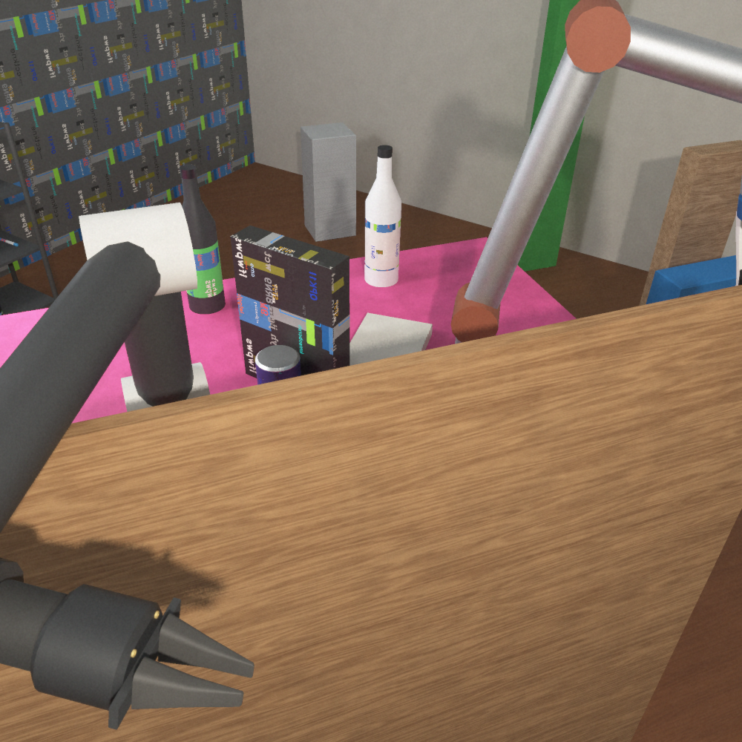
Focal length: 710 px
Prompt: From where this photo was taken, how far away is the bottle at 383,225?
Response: 149.9 cm

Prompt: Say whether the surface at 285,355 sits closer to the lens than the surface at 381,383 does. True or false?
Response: false

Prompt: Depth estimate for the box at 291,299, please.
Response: 115.6 cm

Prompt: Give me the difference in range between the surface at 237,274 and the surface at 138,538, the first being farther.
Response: 45.6 cm

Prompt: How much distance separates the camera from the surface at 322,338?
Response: 116.5 cm

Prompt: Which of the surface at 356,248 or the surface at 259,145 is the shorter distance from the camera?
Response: the surface at 356,248

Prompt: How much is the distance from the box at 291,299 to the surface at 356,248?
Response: 250.8 cm

